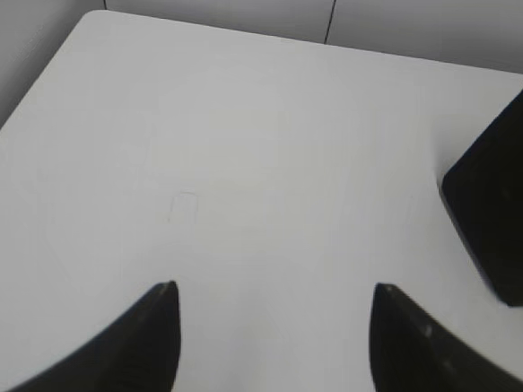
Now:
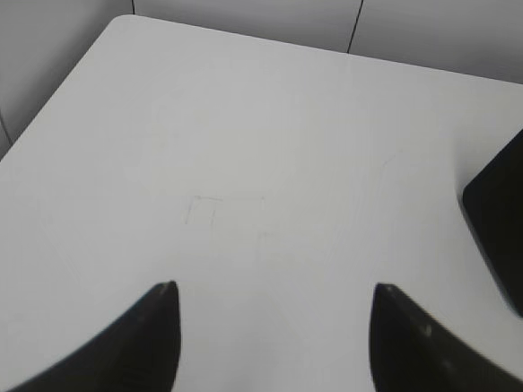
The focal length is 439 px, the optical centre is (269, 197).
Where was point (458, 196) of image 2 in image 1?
[439, 185]
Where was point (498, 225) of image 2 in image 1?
[478, 213]
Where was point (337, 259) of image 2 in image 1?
[322, 254]
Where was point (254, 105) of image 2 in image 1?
[233, 100]
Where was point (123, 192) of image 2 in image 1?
[102, 194]
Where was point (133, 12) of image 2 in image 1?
[104, 7]
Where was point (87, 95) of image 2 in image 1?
[61, 95]
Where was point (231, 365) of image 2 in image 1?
[220, 365]
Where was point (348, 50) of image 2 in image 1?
[325, 40]
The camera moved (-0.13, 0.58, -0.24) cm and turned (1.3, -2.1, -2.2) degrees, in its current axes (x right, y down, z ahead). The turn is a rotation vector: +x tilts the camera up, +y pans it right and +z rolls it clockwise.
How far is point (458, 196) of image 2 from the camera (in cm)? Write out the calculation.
In image 1: (439, 185)
Lens distortion: small
Without the rotation = (439, 185) rotated by (-1.3, 2.1, 2.2) degrees = (458, 202)
Disparity in y = 202 - 196 = 6 px, too small to triangulate
Estimated depth: about 45.9 cm
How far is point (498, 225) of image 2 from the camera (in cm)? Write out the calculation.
In image 1: (478, 213)
Lens distortion: small
Without the rotation = (478, 213) rotated by (-1.3, 2.1, 2.2) degrees = (497, 232)
Disparity in y = 232 - 225 = 7 px, too small to triangulate
Estimated depth: about 40.0 cm
